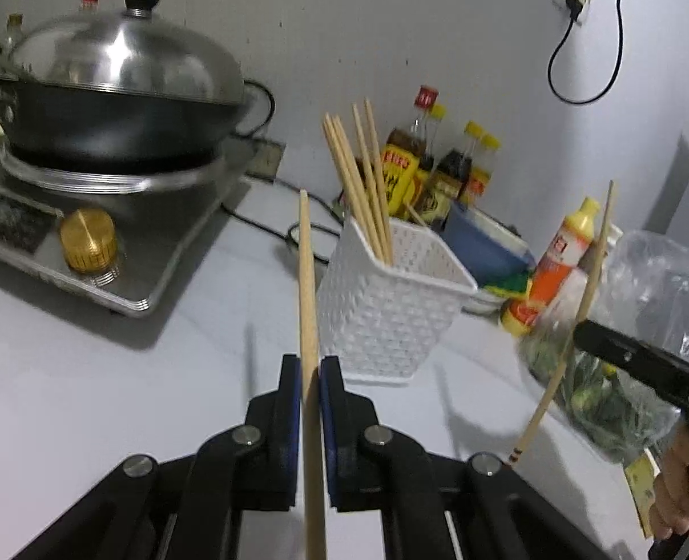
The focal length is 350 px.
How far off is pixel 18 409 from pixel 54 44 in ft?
0.94

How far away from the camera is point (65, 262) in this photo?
180mm

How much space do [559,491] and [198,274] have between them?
0.45 m

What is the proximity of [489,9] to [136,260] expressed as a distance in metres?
0.69

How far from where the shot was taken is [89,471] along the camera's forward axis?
14.3 centimetres

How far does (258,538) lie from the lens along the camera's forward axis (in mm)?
161

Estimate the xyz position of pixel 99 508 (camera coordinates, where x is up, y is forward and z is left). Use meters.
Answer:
(-0.048, 0.047, 0.048)

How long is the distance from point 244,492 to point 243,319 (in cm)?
25.5

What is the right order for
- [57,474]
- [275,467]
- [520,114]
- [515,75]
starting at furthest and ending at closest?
[520,114], [515,75], [57,474], [275,467]

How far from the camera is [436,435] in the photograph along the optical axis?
11.15 inches

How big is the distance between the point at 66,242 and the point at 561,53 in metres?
0.84

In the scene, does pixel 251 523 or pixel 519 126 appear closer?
pixel 251 523

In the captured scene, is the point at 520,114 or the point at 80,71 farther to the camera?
the point at 520,114

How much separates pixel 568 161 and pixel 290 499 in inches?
32.63

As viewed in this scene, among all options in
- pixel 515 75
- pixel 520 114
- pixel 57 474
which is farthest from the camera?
pixel 520 114

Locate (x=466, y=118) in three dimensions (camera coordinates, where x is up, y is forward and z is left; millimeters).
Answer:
(302, 588, -238)

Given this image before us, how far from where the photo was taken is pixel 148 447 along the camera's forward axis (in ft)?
0.58

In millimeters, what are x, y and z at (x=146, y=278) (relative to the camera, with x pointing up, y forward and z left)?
(1, 201, 127)

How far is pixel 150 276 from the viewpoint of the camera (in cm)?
20.3

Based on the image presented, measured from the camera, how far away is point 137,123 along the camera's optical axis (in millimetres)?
219

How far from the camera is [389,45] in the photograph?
0.51 metres

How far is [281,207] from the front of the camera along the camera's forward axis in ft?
1.81

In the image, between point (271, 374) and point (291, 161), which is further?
point (291, 161)
